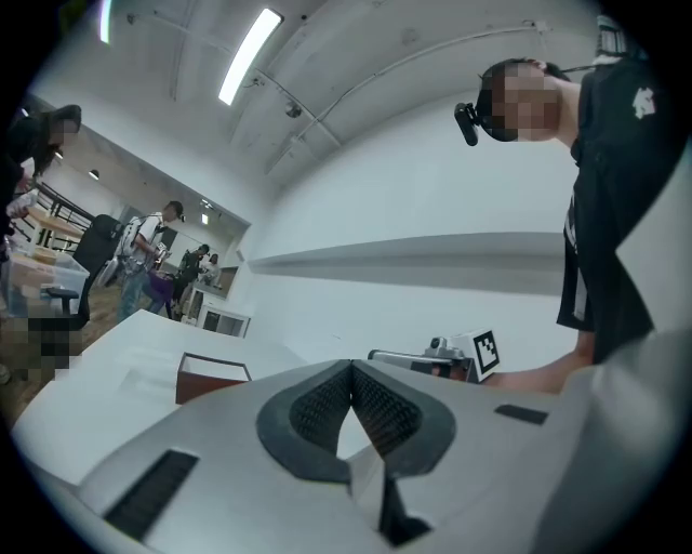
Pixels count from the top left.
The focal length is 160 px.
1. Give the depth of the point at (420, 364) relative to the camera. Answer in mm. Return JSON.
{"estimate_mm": 191}
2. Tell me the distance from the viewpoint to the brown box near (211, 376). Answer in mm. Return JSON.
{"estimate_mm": 323}
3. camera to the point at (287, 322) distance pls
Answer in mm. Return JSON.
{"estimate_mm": 1303}
